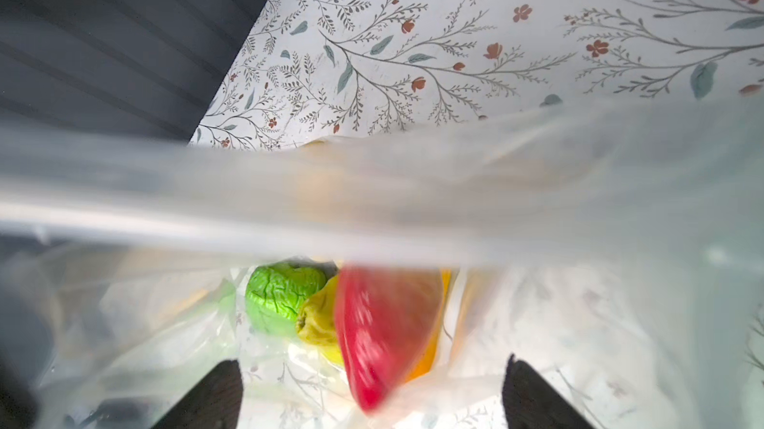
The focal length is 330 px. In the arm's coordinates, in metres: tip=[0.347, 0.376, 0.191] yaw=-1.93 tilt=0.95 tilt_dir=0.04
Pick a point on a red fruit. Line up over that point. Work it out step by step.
Red fruit: pixel (388, 353)
Spot straight below the gripper: (482, 350)
Gap right in the image ≈ -0.037 m
Gap up in the image ≈ 0.001 m
Image right, in the arm's axes = (cos(yaw), sin(yaw)) = (cos(-1.93), sin(-1.93)) = (-0.352, -0.936)
Image up, in the arm's axes = (-sin(yaw), cos(yaw)) = (0.936, -0.352)
Move = gap right × image right + gap up × image up = -0.037 × (-0.352, -0.936) + 0.001 × (0.936, -0.352) = (0.014, 0.034) m
New position = tip + move = (0.347, 0.376) + (0.014, 0.034) = (0.361, 0.410) m
Length of the move = √(0.014² + 0.034²) = 0.037 m
Lined up to begin with (within 0.02 m)? 0.037 ≥ 0.02, so no
